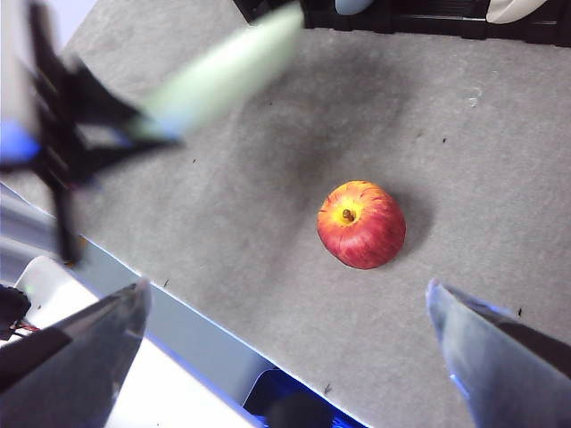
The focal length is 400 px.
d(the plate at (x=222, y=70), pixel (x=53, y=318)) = 41.6 cm
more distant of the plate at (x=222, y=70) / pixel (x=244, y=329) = pixel (x=244, y=329)
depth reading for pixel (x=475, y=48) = 40.9 cm
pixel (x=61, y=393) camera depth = 8.6 cm
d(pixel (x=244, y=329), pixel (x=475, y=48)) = 36.4 cm
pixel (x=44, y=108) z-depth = 23.6 cm
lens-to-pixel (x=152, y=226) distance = 50.3 cm
